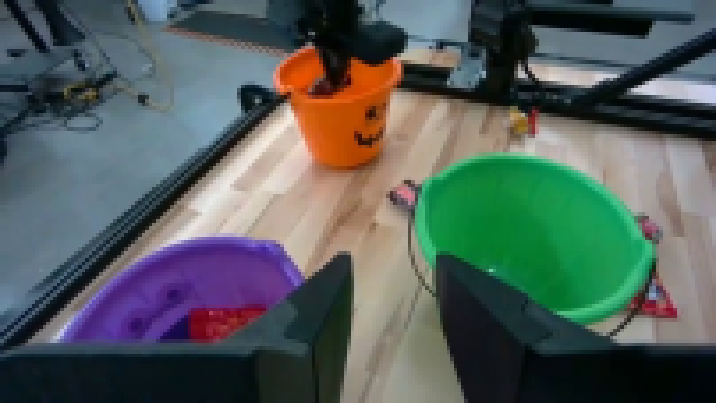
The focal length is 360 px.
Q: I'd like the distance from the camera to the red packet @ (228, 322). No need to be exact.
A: 33cm
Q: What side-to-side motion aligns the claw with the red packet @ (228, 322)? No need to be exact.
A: 13cm left
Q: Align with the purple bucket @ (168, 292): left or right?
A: left
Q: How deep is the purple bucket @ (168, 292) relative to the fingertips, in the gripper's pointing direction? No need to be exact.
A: 15cm
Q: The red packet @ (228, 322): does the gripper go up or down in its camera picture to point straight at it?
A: down
